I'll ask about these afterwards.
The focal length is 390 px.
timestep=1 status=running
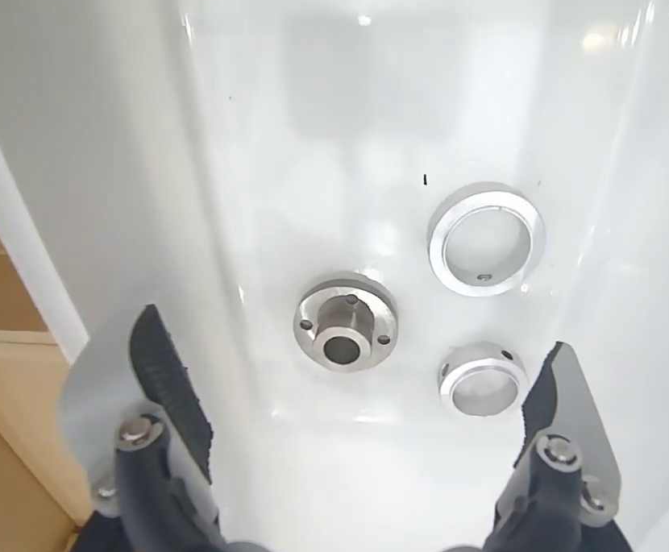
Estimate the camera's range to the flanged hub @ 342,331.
184 mm
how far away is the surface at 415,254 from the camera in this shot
187 mm
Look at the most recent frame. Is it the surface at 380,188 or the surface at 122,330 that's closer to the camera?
the surface at 122,330
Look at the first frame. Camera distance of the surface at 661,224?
166 mm
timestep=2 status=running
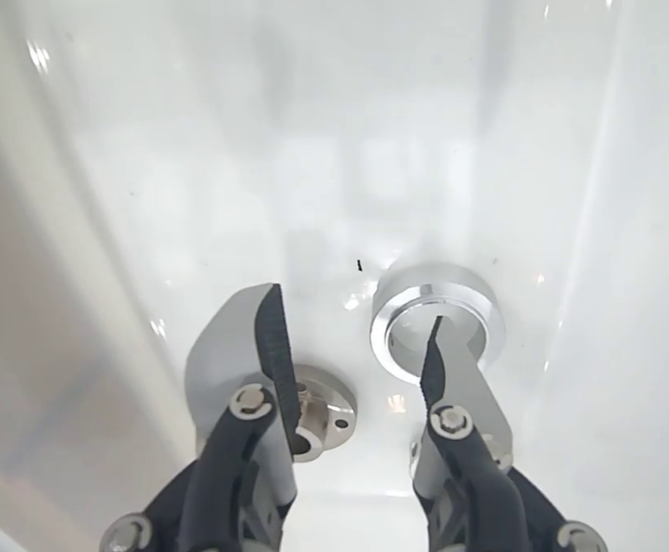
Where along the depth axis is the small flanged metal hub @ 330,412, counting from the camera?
173 mm
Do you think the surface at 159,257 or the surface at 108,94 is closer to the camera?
the surface at 108,94
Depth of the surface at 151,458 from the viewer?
207 mm
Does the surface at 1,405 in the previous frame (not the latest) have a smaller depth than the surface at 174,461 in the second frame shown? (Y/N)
N
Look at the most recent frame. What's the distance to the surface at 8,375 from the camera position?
139 mm
